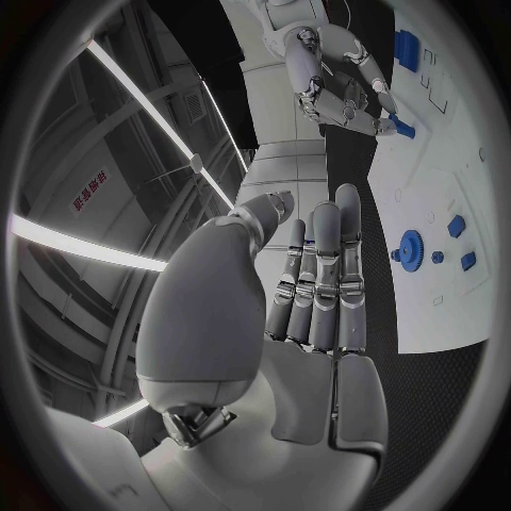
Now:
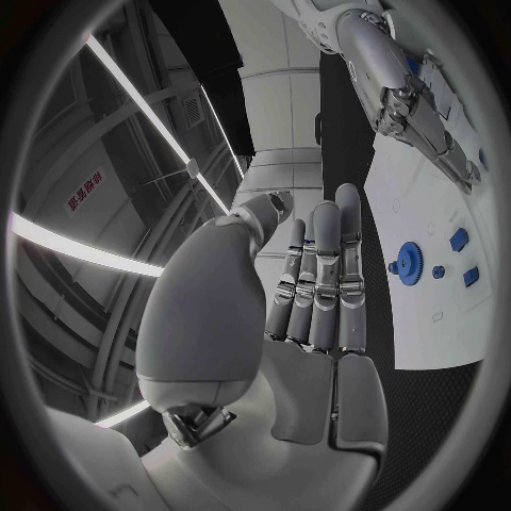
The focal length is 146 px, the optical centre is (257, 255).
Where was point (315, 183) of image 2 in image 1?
[320, 175]
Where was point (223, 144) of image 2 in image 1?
[225, 138]
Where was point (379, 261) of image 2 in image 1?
[382, 249]
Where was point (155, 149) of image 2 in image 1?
[159, 146]
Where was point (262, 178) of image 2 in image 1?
[266, 171]
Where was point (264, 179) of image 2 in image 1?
[268, 172]
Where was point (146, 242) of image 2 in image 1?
[152, 238]
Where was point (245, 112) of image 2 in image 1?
[248, 106]
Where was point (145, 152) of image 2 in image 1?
[148, 150]
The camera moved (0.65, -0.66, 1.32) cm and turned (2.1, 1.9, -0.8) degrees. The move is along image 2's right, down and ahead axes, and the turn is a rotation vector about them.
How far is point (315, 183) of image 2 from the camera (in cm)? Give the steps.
In image 1: (320, 175)
Lens distortion: too large to triangulate
Depth ≈ 188.9 cm
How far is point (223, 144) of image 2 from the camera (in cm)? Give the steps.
In image 1: (225, 138)
Lens distortion: too large to triangulate
Depth ≈ 401.6 cm
